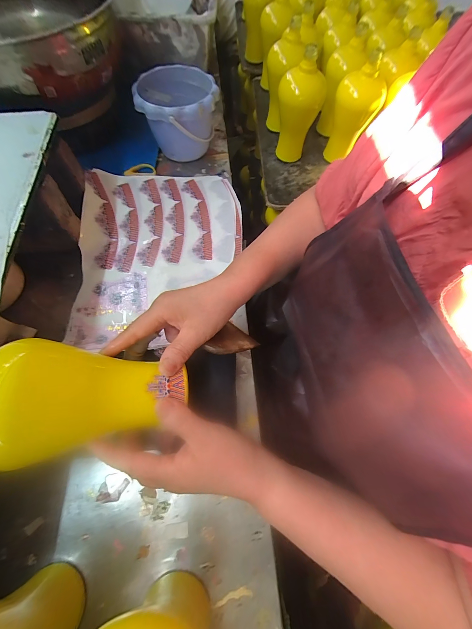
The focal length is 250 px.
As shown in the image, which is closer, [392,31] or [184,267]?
[184,267]

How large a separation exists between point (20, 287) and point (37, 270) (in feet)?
0.139

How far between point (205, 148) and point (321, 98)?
0.271 metres

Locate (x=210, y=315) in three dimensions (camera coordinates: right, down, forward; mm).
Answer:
(-27, 1, 259)

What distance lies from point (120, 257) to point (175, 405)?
312 mm

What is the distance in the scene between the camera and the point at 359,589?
0.714 ft

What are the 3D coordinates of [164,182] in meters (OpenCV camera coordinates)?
(-0.149, -0.273, 0.515)

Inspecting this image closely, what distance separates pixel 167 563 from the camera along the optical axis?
0.277 metres

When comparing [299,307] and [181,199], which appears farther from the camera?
[181,199]

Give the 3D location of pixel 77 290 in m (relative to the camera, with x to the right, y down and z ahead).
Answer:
(-0.261, -0.039, 0.409)

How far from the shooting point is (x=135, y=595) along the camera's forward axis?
0.864 ft

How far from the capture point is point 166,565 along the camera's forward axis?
0.276 meters

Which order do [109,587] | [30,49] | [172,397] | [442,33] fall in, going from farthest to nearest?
1. [442,33]
2. [30,49]
3. [109,587]
4. [172,397]

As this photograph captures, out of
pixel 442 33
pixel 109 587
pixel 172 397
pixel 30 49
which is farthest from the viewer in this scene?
pixel 442 33

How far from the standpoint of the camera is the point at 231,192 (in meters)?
0.514

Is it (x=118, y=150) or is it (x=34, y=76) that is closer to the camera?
(x=34, y=76)

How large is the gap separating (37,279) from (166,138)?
1.185 feet

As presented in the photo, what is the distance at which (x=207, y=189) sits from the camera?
1.693 feet

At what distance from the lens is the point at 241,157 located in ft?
3.627

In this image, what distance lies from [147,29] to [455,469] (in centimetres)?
94.1

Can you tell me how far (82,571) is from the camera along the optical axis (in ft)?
0.896

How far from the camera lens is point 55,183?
0.370 meters

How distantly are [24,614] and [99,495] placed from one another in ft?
0.320
